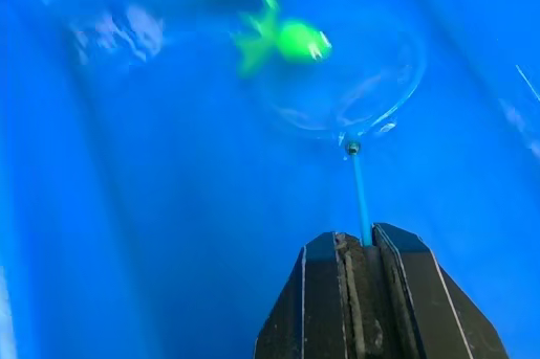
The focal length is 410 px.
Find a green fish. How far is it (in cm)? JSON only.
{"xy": [294, 41], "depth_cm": 16.4}
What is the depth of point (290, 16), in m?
0.176
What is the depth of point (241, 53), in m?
0.172
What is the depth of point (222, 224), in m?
0.146
